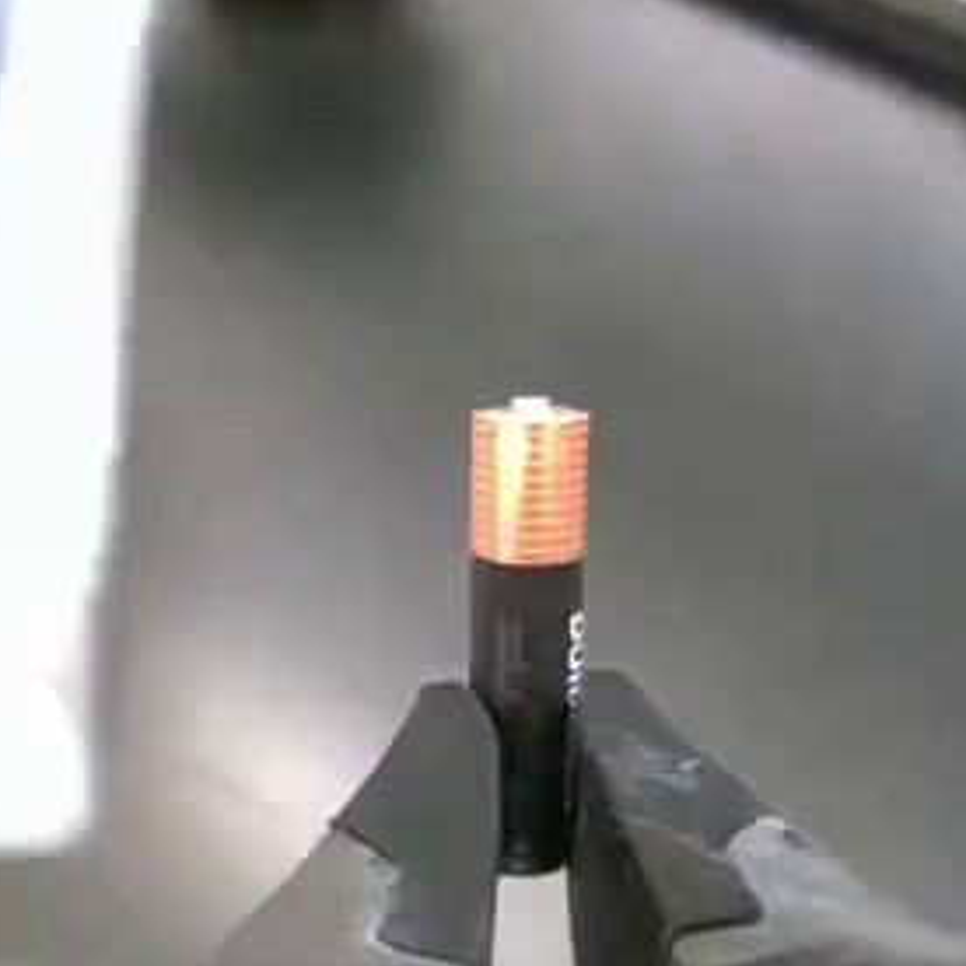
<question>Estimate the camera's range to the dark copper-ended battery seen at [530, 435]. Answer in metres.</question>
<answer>0.095 m.</answer>
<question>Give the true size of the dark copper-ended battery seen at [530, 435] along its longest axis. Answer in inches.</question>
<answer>1.5 in.</answer>
